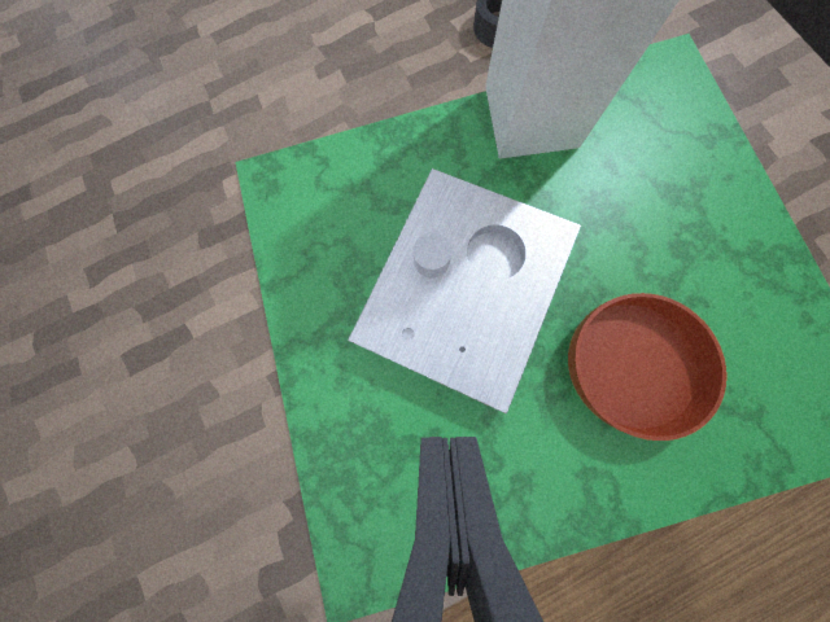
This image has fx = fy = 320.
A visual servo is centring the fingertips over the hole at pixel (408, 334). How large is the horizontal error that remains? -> around 0.058 m
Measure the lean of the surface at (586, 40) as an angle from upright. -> around 0°
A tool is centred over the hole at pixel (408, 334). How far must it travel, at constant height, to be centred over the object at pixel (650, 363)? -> around 0.154 m
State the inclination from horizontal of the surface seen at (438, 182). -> around 0°
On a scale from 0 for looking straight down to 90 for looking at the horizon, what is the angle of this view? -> around 11°
